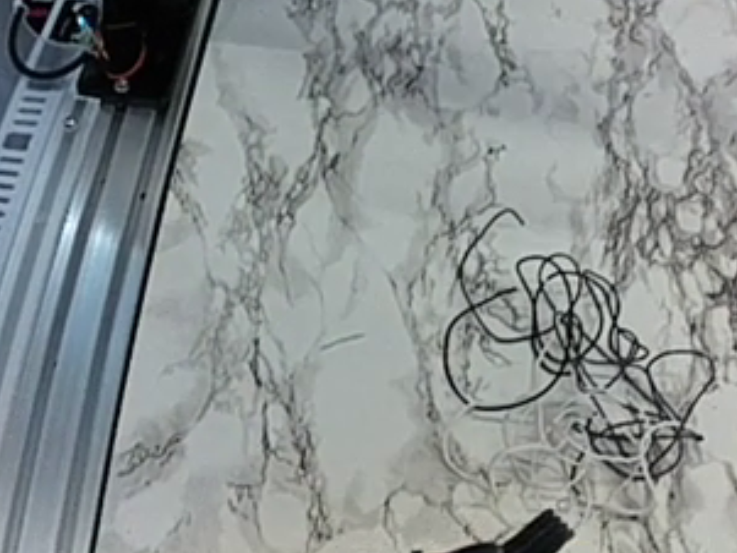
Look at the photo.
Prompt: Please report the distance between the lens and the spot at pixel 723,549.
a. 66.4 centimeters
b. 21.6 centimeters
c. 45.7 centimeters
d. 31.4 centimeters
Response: c. 45.7 centimeters

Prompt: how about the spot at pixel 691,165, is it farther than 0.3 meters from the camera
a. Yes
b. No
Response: a. Yes

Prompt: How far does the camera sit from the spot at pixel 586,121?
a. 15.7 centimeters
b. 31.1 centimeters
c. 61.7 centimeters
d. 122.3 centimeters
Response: c. 61.7 centimeters

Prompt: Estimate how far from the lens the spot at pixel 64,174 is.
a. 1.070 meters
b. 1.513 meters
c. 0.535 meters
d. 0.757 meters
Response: c. 0.535 meters

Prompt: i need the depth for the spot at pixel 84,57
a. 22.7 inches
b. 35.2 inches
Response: a. 22.7 inches

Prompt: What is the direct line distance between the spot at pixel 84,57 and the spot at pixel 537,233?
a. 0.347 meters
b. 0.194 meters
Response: a. 0.347 meters

